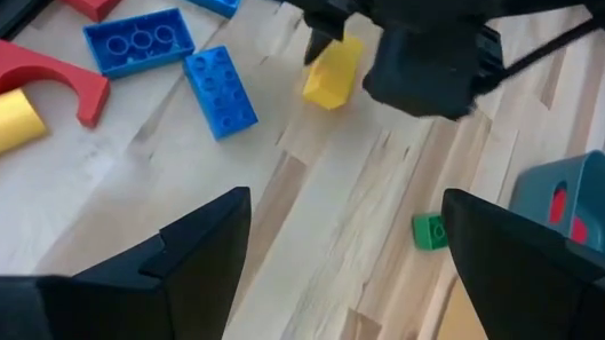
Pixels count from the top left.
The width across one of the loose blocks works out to 4 cm.
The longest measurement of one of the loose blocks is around 6 cm.
